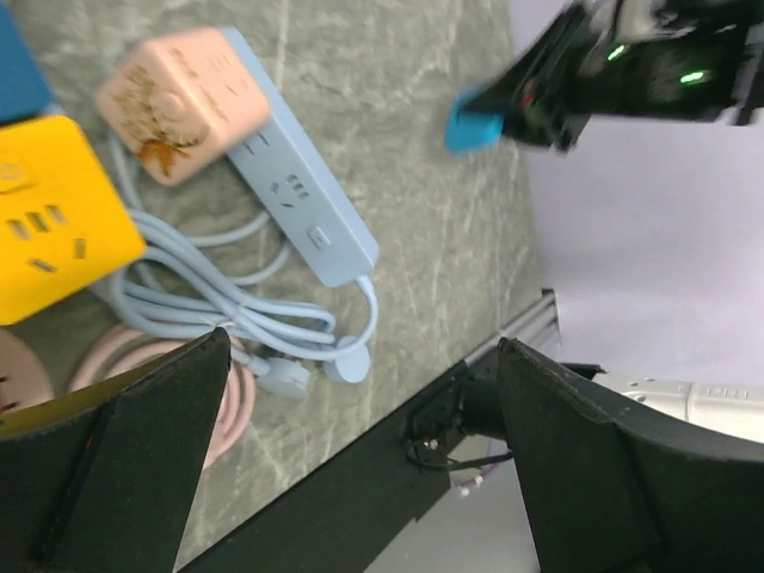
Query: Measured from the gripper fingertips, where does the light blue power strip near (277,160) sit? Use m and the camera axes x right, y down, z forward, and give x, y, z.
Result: (-0.058, -0.098, 0.140)
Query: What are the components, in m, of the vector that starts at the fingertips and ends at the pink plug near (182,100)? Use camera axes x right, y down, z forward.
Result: (-0.087, -0.106, 0.068)
